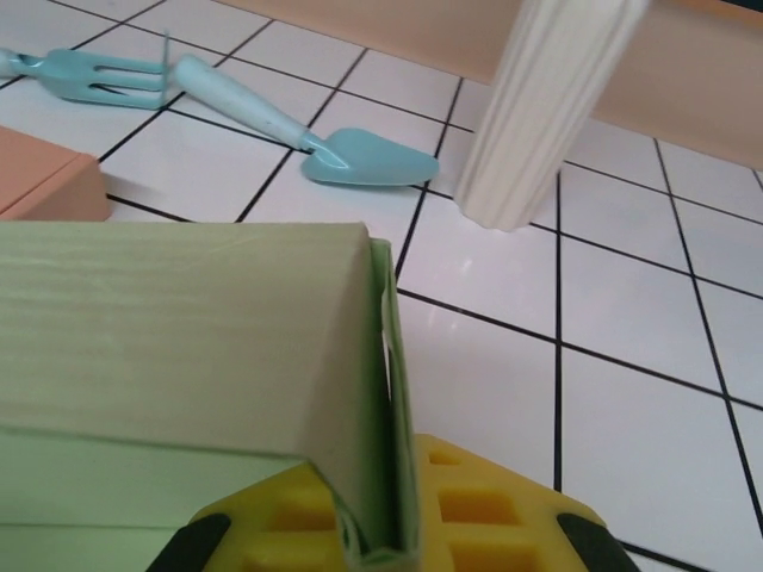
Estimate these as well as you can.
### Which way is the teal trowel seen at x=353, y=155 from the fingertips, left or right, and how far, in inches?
Left by 0.9 in.

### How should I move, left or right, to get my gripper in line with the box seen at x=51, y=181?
Left.

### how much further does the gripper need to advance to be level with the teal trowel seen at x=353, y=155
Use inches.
Approx. 10.8 in.

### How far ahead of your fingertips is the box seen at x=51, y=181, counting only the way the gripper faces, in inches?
Approx. 5.9 in.

